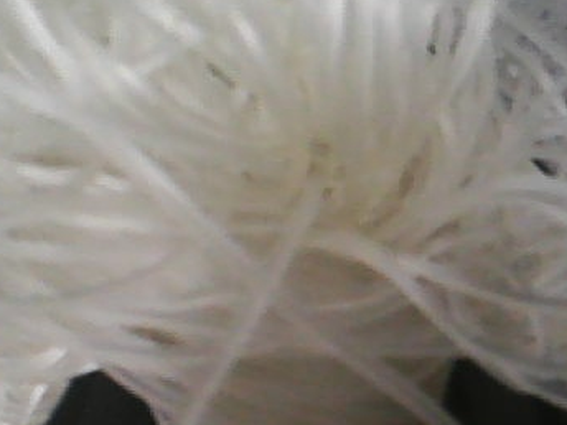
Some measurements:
Looking through the camera, point (139, 241) is about 10 cm away.
Point (325, 145) has a depth from the camera of 10 cm.
From the lens, point (360, 140) is about 11 cm away.
In this image, the depth of point (201, 275) is roughly 10 cm.
Looking through the camera, point (124, 106) is about 10 cm away.
